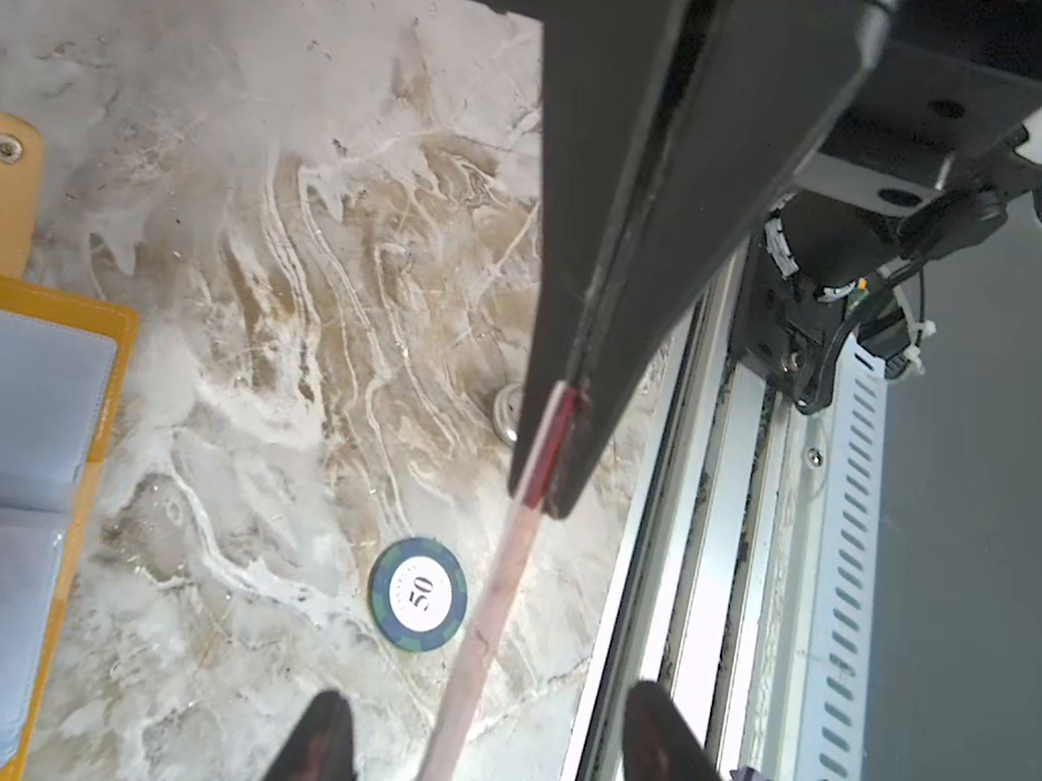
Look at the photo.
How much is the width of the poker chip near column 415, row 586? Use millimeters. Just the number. 38
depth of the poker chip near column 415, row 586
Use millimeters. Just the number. 296
